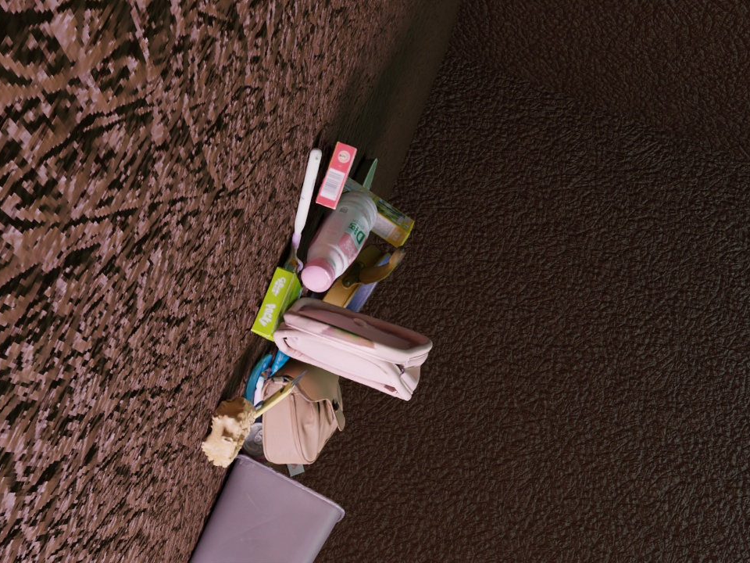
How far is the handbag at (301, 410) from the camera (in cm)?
108.4
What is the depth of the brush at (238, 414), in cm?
91.9
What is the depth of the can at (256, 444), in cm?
119.6
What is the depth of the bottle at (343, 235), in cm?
96.4
